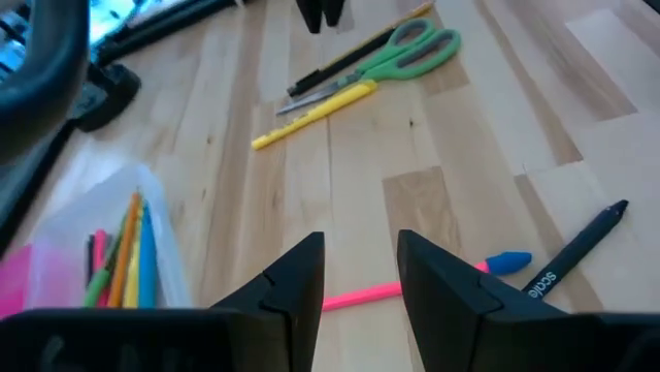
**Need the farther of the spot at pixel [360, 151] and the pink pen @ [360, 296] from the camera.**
spot at pixel [360, 151]

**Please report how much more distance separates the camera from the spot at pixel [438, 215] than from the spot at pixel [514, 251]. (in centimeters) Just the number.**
3.1

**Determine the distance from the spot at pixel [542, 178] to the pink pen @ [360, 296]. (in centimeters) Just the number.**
14.4

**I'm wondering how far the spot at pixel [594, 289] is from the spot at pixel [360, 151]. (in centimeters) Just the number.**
18.5

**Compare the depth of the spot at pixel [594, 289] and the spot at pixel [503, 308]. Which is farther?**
spot at pixel [594, 289]

